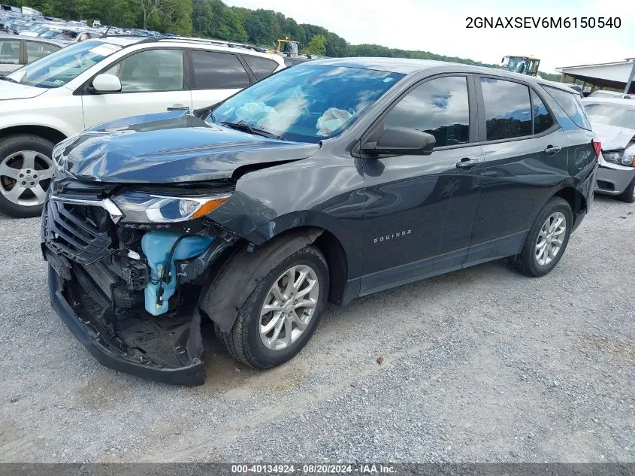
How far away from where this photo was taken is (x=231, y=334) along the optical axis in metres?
2.93

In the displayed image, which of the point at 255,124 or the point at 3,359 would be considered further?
the point at 255,124

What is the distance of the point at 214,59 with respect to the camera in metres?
6.48

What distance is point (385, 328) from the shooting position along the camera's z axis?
3.87 meters

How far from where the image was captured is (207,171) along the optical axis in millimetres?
2676

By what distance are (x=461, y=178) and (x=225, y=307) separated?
78.8 inches

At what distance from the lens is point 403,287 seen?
15.0ft

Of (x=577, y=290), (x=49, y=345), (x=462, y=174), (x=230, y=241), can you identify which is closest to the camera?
(x=230, y=241)

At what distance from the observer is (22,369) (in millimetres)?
2980

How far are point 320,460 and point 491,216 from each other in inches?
98.8

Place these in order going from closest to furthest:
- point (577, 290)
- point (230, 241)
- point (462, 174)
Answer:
point (230, 241), point (462, 174), point (577, 290)

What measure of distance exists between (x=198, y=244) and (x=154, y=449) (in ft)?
3.32

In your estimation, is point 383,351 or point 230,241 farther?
point 383,351

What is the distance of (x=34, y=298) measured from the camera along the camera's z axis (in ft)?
12.3

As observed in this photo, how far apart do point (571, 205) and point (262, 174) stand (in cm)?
370

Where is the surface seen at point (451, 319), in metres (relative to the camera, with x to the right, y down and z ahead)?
(1.06, 0.65, 4.12)

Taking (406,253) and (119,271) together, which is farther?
(406,253)

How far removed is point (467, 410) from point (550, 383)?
752mm

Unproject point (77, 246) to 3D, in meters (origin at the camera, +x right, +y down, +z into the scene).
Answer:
(-1.28, 0.04, 2.78)

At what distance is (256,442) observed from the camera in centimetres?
262

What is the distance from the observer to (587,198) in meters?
5.14

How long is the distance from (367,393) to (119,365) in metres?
1.41

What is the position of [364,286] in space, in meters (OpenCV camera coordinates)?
(0.32, 0.32, 3.50)
